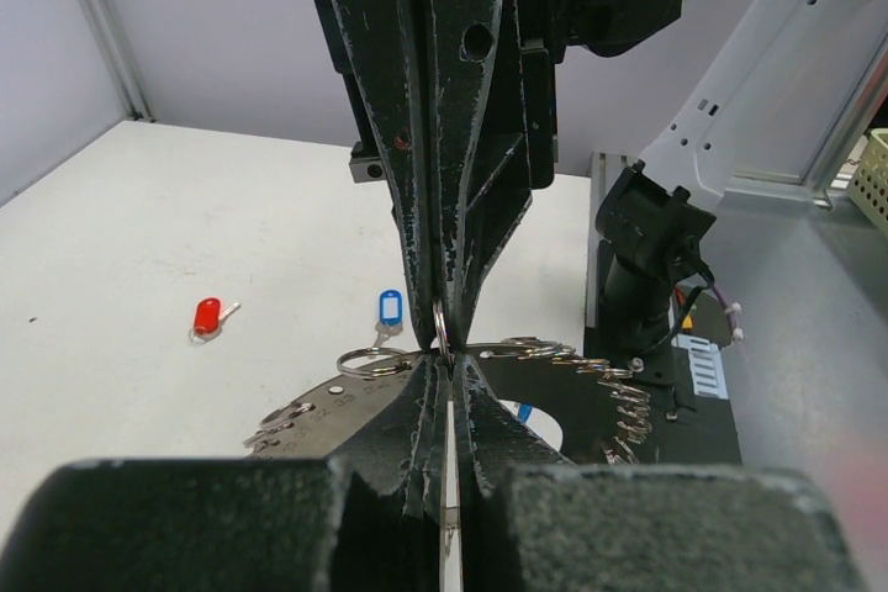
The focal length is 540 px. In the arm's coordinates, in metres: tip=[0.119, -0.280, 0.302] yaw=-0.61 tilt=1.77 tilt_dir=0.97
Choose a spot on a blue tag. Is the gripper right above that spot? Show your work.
Blue tag: at (390, 302)
Going straight down, the gripper lands at: (451, 367)
Gap right in the image ≈ -0.057 m
Gap up in the image ≈ 0.302 m
Image right, in the arm's axes = (cos(yaw), sin(yaw)) = (cos(-0.61), sin(-0.61)) = (0.820, -0.573)
Image up, in the arm's axes = (-sin(yaw), cos(yaw)) = (0.573, 0.820)
Move = gap right × image right + gap up × image up = -0.057 × (0.820, -0.573) + 0.302 × (0.573, 0.820) = (0.126, 0.280) m
Goal = tip + move = (0.119, -0.280) + (0.126, 0.280) = (0.245, 0.000) m
Length of the move = √(0.126² + 0.280²) = 0.307 m
Lined up (within 0.02 m)? 0.307 ≥ 0.02, so no
